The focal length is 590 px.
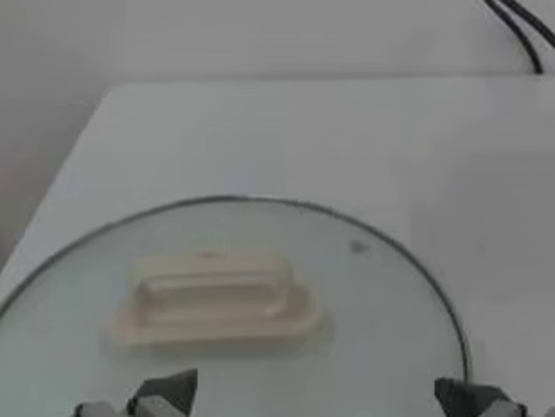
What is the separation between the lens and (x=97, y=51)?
60.2cm

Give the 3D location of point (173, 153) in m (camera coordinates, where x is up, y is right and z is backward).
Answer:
(0.046, -0.089, -0.513)

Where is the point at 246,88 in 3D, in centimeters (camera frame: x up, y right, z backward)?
(12.0, -3.1, -61.1)

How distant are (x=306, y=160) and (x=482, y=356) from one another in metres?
0.230

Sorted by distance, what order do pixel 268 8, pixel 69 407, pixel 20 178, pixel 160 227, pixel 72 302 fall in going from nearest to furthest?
pixel 69 407 → pixel 72 302 → pixel 160 227 → pixel 268 8 → pixel 20 178

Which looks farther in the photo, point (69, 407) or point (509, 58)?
point (509, 58)

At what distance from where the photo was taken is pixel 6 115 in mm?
634

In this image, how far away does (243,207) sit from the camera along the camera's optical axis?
1.427ft

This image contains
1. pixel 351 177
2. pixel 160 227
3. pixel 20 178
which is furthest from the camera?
pixel 20 178

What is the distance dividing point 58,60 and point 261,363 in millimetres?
423

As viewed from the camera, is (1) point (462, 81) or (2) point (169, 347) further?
(1) point (462, 81)

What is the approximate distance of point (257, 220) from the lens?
42.3 cm

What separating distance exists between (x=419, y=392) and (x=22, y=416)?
20.7 cm

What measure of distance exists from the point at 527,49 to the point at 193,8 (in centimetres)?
33.6

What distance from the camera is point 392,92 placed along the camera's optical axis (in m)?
0.597

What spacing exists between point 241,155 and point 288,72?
0.504 feet

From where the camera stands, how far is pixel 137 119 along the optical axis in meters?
0.567

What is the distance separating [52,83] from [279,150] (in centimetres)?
26.5

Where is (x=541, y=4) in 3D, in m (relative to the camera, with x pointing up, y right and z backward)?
(0.196, 0.255, -0.582)

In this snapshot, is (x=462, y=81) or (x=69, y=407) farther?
(x=462, y=81)

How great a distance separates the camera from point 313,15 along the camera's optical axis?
1.927 feet

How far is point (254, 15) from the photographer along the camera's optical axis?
58.7cm

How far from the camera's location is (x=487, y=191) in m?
0.457
